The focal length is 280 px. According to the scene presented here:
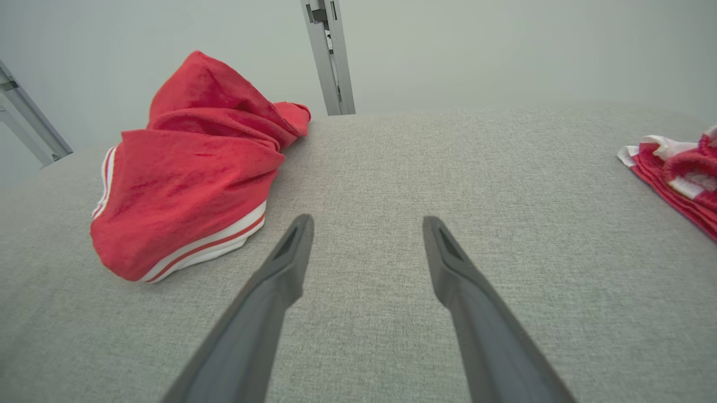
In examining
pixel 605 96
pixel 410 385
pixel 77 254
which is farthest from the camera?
pixel 605 96

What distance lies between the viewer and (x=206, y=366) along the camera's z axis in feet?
0.18

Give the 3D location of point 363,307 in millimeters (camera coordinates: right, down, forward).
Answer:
(4, 67, 172)

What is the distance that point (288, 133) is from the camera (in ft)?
0.98

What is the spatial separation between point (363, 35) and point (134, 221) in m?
0.60

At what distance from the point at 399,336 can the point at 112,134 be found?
1.14 m

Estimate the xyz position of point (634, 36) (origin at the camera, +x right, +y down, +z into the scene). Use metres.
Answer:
(0.571, -0.336, 0.536)

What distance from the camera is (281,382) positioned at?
0.15 m

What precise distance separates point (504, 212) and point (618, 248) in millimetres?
72

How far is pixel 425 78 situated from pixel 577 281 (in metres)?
0.59

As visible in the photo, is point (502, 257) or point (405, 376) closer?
point (405, 376)

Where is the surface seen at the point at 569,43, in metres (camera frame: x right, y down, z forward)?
(0.447, -0.328, 0.564)

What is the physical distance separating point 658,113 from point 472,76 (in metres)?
0.38

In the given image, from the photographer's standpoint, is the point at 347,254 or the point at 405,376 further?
the point at 347,254

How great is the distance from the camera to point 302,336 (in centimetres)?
16.5

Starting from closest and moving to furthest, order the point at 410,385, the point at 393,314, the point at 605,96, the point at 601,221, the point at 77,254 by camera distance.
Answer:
1. the point at 410,385
2. the point at 393,314
3. the point at 601,221
4. the point at 77,254
5. the point at 605,96

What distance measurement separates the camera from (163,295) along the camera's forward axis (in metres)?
0.20

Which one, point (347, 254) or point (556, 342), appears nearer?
point (556, 342)

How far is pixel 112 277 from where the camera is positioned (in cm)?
22.2

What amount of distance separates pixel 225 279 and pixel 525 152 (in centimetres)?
28.9

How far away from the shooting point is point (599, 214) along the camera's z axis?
199 millimetres

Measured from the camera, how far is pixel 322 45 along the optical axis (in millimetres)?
646

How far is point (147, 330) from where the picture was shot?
18.3 cm
